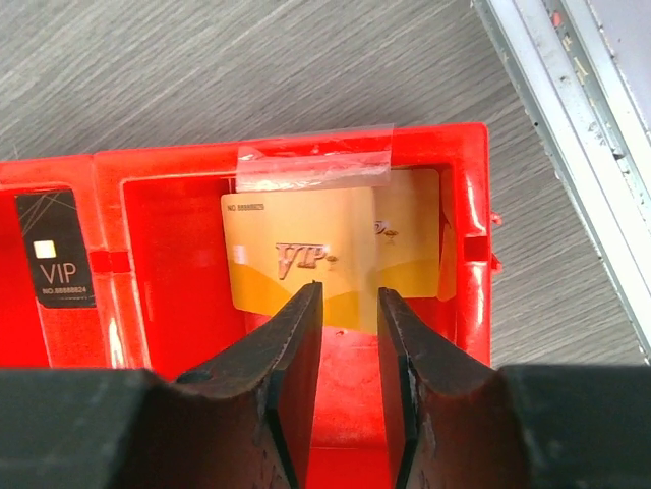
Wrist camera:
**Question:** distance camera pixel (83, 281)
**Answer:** The camera is 23.2 centimeters from pixel (83, 281).

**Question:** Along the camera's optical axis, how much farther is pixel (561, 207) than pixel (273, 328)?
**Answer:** It's 8.4 centimeters deeper.

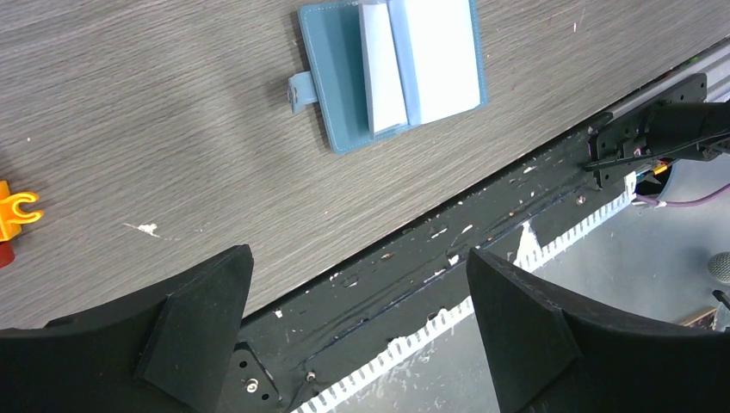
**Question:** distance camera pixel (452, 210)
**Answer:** The camera is 36.0 centimeters from pixel (452, 210).

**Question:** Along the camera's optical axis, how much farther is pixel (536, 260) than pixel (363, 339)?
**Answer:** It's 7.3 centimeters deeper.

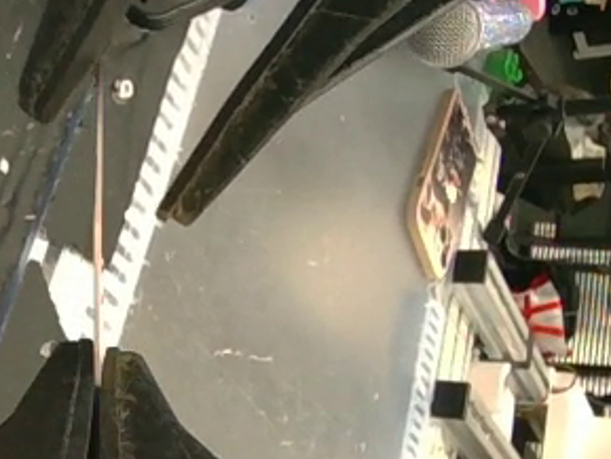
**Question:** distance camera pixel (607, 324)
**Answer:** The camera is 368.5 centimeters from pixel (607, 324).

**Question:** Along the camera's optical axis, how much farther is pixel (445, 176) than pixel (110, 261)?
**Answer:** It's 36.9 centimeters deeper.

